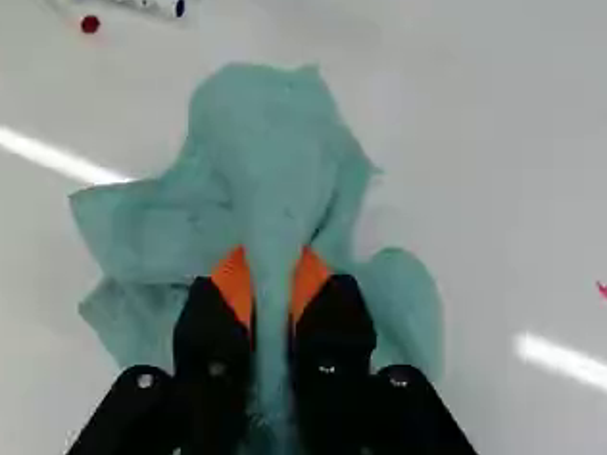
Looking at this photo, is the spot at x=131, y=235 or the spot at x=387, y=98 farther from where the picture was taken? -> the spot at x=387, y=98
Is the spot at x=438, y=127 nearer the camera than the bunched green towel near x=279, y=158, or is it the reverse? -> the bunched green towel near x=279, y=158
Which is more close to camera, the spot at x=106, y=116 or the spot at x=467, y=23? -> the spot at x=106, y=116
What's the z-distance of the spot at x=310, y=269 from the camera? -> around 6.2 inches
